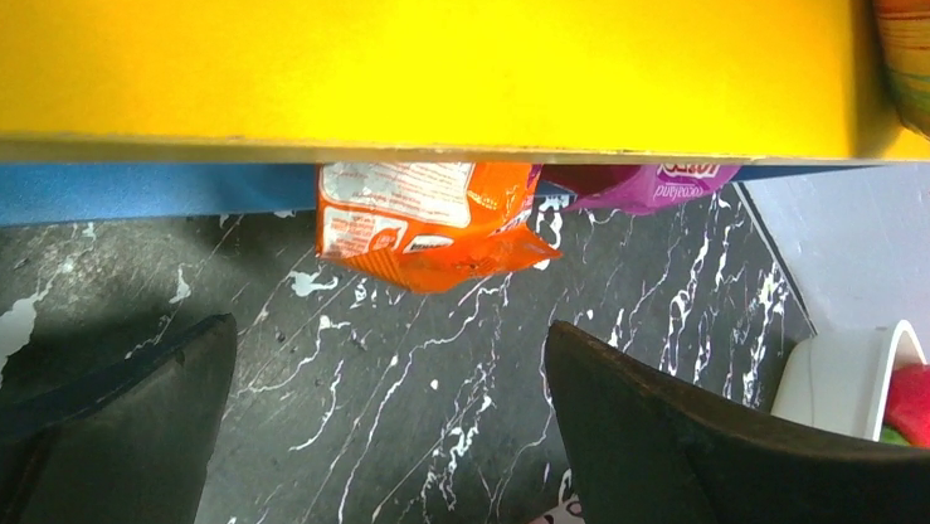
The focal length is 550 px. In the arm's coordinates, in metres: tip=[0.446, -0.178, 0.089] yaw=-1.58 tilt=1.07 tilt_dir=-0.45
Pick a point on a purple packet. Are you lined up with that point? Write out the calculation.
Purple packet: at (653, 185)
Where the gripper would land if it went straight down: (273, 317)
Offset right in the picture ≈ 0.145 m
Offset up in the picture ≈ 0.056 m
Picture right, in the arm's axes = (cos(yaw), sin(yaw)) = (cos(-1.58), sin(-1.58)) = (-0.009, -1.000)
Picture up, in the arm's axes = (-sin(yaw), cos(yaw)) = (1.000, -0.009)
Move = offset right * picture right + offset up * picture up = 0.145 * (-0.009, -1.000) + 0.056 * (1.000, -0.009) = (0.055, -0.146) m
Target = tip + move = (0.446, -0.178) + (0.055, -0.146) = (0.501, -0.324) m
Distance to move = sqrt(0.055^2 + (-0.146)^2) = 0.156 m
Lined up (within 0.02 m)? 0.156 >= 0.02, so no
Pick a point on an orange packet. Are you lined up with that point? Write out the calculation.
Orange packet: at (427, 229)
Where the gripper would land if it went straight down: (273, 317)
Offset right in the picture ≈ 0.019 m
Offset up in the picture ≈ 0.029 m
Picture right, in the arm's axes = (cos(yaw), sin(yaw)) = (cos(-1.58), sin(-1.58)) = (-0.009, -1.000)
Picture up, in the arm's axes = (-sin(yaw), cos(yaw)) = (1.000, -0.009)
Move = offset right * picture right + offset up * picture up = 0.019 * (-0.009, -1.000) + 0.029 * (1.000, -0.009) = (0.029, -0.019) m
Target = tip + move = (0.446, -0.178) + (0.029, -0.019) = (0.475, -0.197) m
Distance to move = sqrt(0.029^2 + (-0.019)^2) = 0.035 m
Lined up (within 0.02 m)? 0.035 >= 0.02, so no
